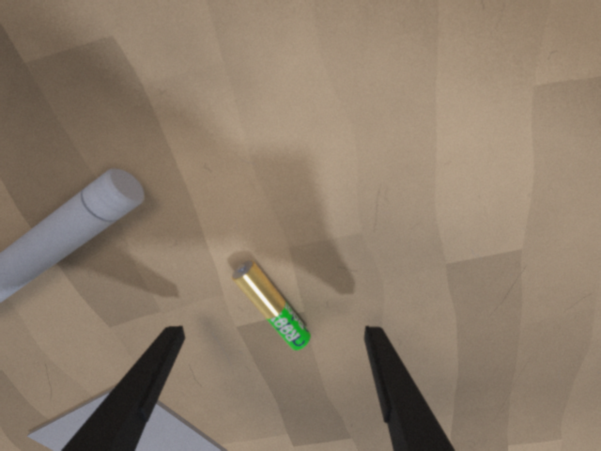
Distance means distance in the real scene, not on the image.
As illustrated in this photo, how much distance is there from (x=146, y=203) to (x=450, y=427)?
0.653 ft

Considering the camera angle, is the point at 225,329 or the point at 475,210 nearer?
the point at 475,210

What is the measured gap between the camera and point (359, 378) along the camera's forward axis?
151 millimetres

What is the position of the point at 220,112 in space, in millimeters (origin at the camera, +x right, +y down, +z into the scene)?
(-25, -36, 94)

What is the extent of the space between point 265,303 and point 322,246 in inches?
1.22

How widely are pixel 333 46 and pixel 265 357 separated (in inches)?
5.17

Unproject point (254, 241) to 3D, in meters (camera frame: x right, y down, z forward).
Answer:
(-0.018, 0.006, 0.115)

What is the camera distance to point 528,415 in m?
0.167

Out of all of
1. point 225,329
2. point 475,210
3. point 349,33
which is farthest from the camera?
point 225,329

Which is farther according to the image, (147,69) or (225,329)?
(225,329)

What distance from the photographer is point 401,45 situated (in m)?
0.087

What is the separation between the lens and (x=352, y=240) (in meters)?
0.115

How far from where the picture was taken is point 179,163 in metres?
0.101

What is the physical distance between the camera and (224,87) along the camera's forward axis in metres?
0.091

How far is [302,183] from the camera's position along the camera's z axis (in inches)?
4.12

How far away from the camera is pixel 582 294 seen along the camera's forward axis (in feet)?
0.424

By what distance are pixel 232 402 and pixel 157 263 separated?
90 millimetres
